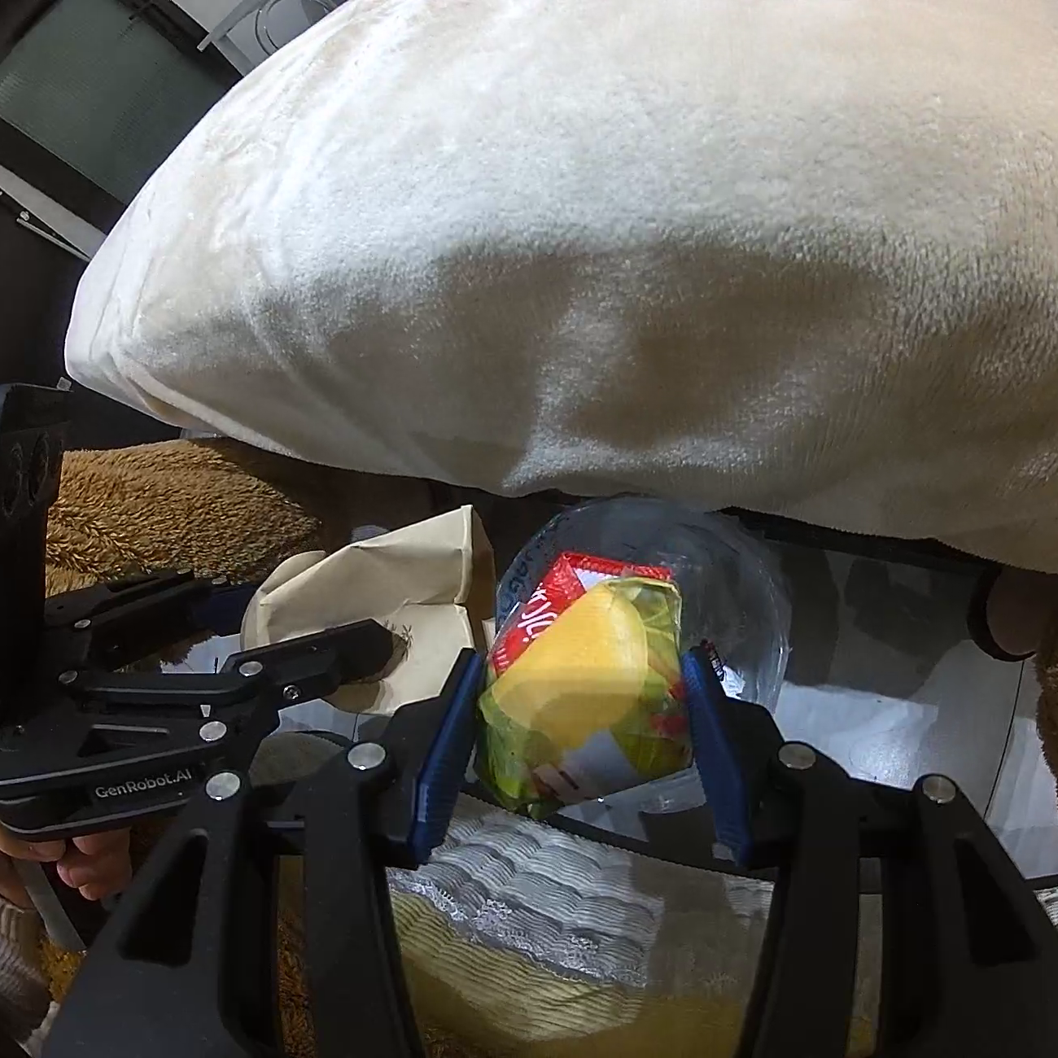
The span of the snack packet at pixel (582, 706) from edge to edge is 4.4 cm.
